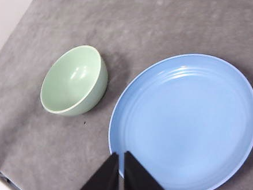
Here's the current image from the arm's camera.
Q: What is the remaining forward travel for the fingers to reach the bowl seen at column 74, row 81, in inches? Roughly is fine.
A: Looks like 16 inches.
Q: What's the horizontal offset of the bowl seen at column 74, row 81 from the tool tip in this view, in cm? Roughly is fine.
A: Approximately 9 centimeters to the left.
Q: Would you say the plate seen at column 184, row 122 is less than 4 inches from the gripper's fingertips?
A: no
